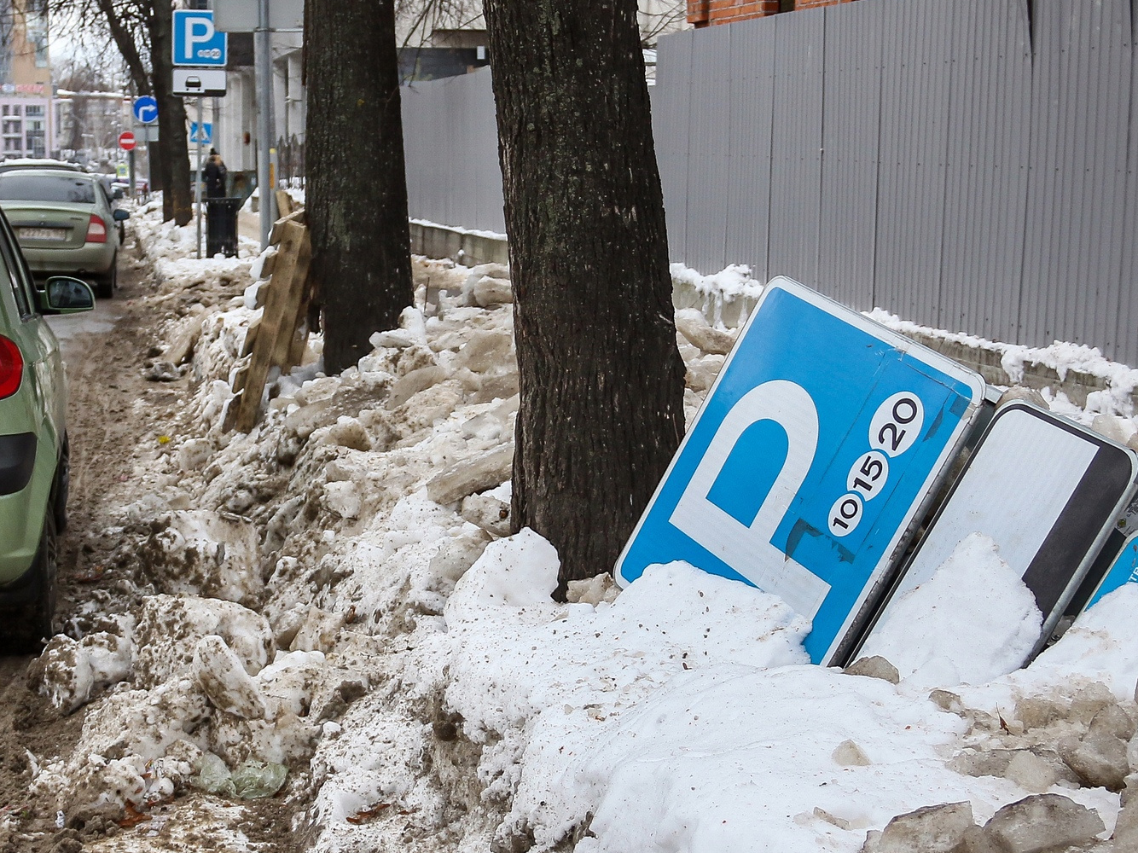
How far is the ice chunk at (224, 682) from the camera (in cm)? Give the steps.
Endpoints: (200, 640), (264, 718)
Physical size ≈ 30.2 cm
Size in the image = √((264 − 200)² + (718 − 640)²) = 101 px
Focal length ≈ 1800 px
Depth = focal length × physical size ÷ size in the image = 1800 × 30.2 ÷ 101 = 538.2 cm
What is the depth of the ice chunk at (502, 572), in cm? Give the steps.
Endpoints: (457, 581), (558, 580)
Physical size ≈ 29.3 cm
Size in the image = √((558 − 457)² + (581 − 580)²) = 101 px
Depth = focal length × physical size ÷ size in the image = 1800 × 29.3 ÷ 101 = 522.2 cm
